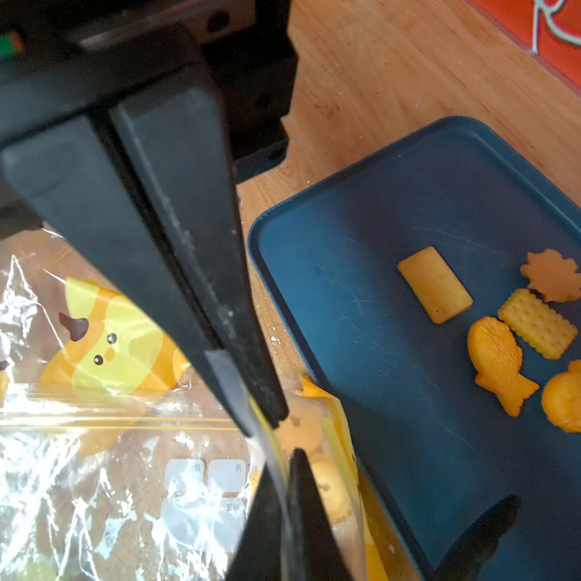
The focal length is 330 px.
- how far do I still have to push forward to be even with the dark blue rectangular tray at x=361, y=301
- ~0.178 m
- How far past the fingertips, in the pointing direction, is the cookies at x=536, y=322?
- ~0.149 m
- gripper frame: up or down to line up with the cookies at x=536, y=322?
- down
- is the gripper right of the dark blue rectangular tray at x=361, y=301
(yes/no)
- no
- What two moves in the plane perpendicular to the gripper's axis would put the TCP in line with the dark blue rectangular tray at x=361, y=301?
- 0.060 m right and 0.047 m down
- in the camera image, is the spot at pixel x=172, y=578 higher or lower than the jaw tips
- lower
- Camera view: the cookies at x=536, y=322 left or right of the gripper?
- right
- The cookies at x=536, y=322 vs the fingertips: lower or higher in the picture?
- higher
